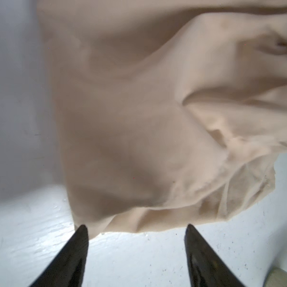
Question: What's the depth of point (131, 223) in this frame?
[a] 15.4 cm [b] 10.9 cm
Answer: a

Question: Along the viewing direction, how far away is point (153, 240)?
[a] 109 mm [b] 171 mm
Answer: b

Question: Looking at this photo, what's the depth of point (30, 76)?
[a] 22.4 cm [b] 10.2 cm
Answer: b

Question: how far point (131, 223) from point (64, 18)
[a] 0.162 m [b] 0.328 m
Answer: a

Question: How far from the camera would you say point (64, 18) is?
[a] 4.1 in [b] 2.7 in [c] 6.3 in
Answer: a

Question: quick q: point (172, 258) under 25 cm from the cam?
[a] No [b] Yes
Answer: b

